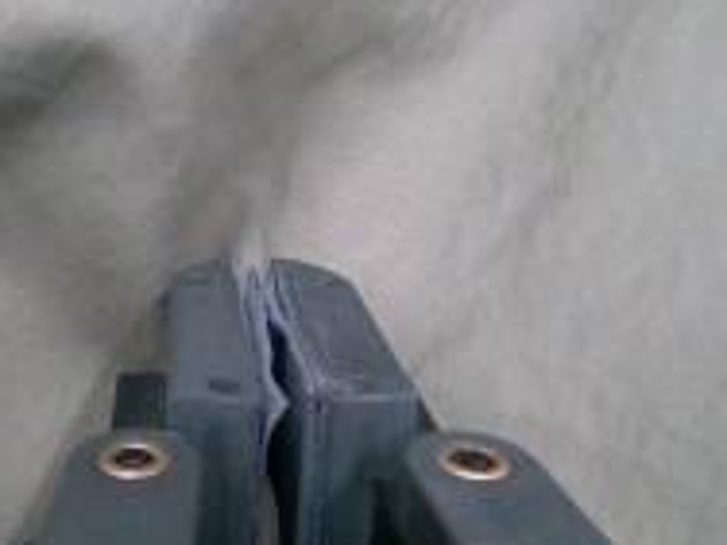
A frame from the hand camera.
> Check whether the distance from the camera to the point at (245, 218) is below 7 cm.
No
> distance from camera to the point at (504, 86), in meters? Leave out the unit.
0.162
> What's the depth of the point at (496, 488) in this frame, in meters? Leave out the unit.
0.073
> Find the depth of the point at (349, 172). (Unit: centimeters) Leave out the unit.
14.1
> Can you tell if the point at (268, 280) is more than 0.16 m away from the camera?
No
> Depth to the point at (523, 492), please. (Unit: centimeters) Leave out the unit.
7.3
